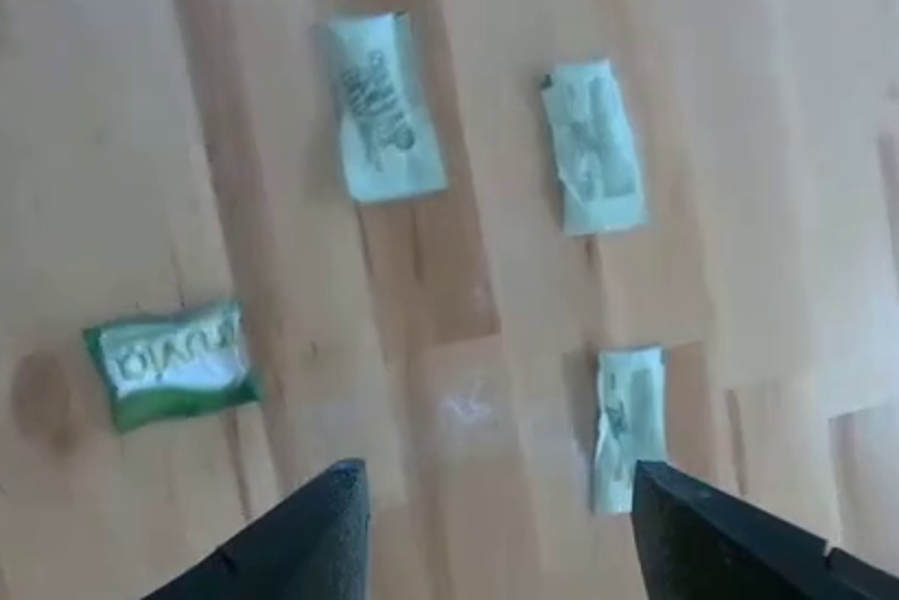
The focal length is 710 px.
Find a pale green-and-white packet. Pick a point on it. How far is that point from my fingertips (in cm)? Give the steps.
Where the fingertips would meet: at (509, 486), depth ≈ 10.9 cm
Pale green-and-white packet: at (593, 134), depth ≈ 25.7 cm
Forward = object depth - fingertip depth = 25.7 - 10.9 = 14.8 cm
Right of the fingertips ≈ 4.5 cm
Down from the fingertips ≈ -10.2 cm
Total distance = sqrt(forward^2 + right^2 + down^2) = sqrt(14.8^2 + 4.5^2 + (-10.2)^2) = 18.5 cm
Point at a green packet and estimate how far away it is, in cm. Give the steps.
Pixel: (171, 362)
Opposite edges: (105, 379), (246, 349)
Apparent size = sqrt((246 - 105)^2 + (379 - 349)^2) = 144 px
Actual size ≈ 4.4 cm
Distance = focal length * actual size / apparent size = 710 * 4.4 / 144 = 21.7 cm
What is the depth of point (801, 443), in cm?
28.9
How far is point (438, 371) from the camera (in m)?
0.252
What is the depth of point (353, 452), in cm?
24.6
